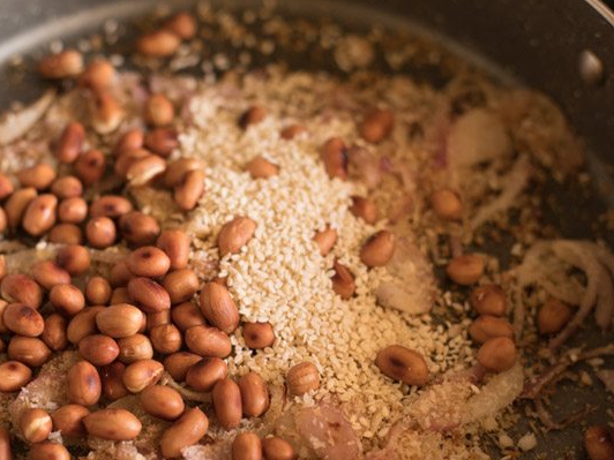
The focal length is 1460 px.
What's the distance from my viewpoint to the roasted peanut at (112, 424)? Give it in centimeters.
34.5 cm
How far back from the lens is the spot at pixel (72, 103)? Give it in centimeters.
41.8 cm
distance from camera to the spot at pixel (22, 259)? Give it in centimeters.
38.2 cm
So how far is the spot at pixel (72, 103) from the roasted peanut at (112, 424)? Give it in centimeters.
11.4 cm
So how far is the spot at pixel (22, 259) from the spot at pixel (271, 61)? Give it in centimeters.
10.2 cm
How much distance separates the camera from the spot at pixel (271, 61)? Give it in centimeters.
43.1 cm
